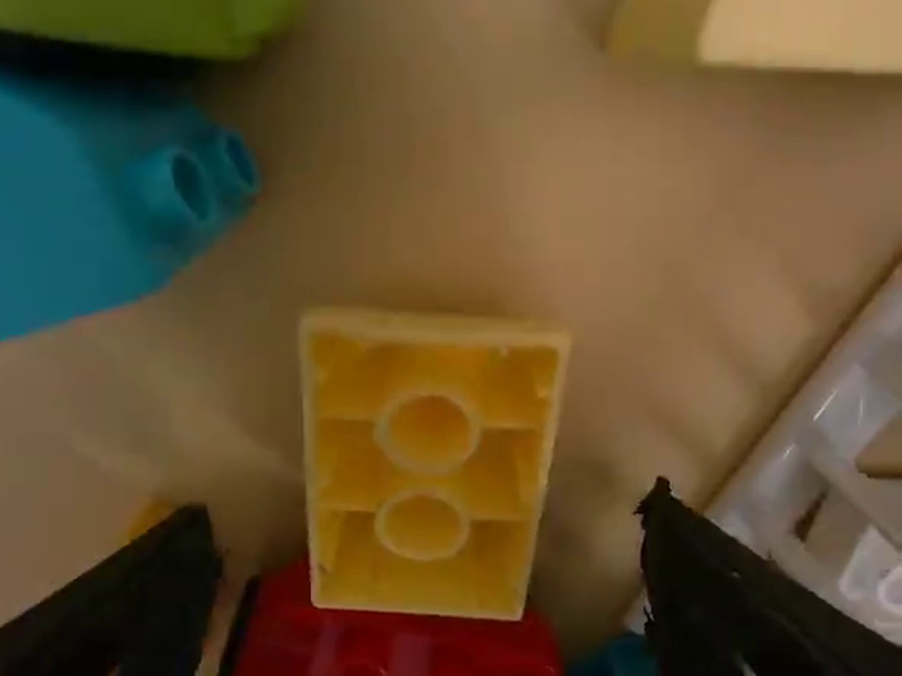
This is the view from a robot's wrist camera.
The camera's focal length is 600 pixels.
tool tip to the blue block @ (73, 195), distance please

I'd put it at 69 mm.

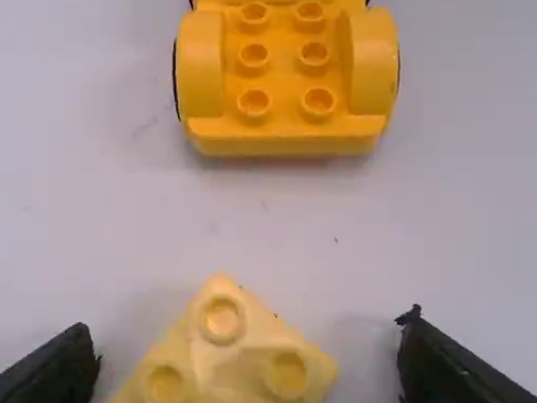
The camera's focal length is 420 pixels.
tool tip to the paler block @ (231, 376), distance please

I'd put it at 14 mm.

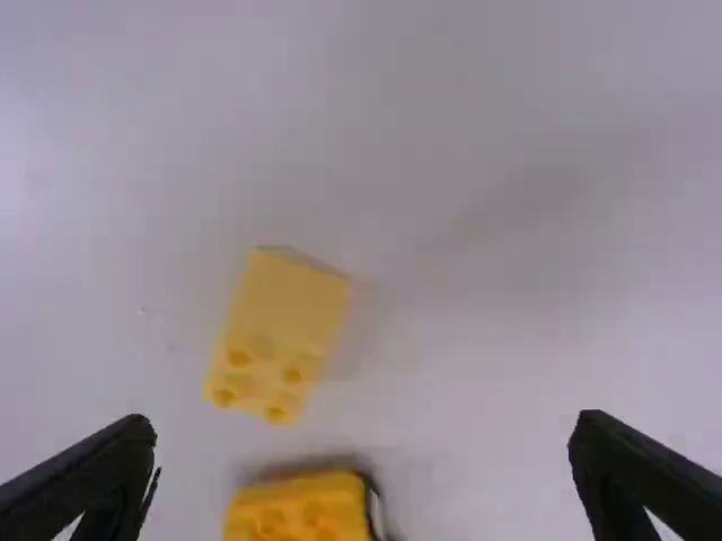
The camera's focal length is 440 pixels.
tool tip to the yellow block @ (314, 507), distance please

I'd put it at 87 mm.

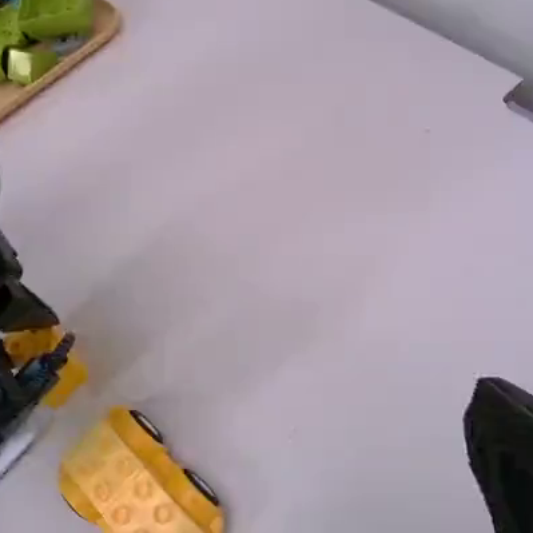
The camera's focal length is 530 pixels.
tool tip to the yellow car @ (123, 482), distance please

I'd put it at 220 mm.

